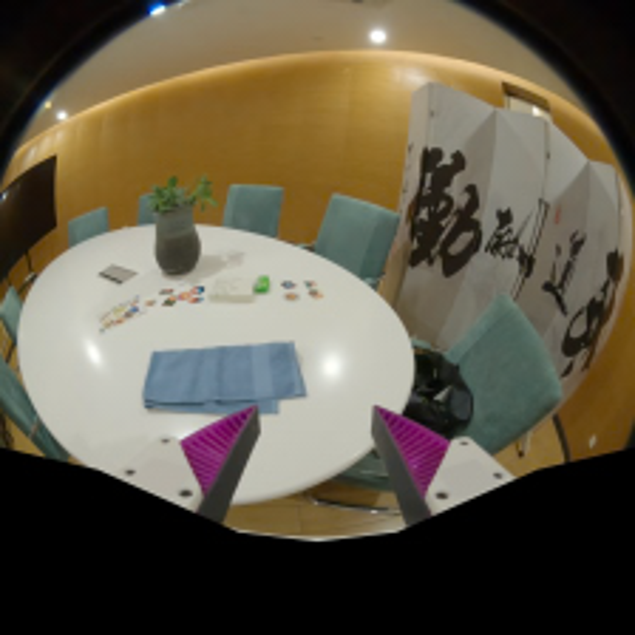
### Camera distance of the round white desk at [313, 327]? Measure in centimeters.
approx. 71.5 cm

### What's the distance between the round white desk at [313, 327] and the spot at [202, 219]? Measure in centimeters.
approx. 291.4 cm

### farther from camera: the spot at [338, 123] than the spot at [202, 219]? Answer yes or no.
no

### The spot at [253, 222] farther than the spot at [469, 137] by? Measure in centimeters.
approx. 83.0 cm

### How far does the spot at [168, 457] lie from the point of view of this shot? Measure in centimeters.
approx. 7.6 cm

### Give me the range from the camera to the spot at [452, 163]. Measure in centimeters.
approx. 99.8 cm

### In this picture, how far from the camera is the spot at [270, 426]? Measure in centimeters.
approx. 45.3 cm

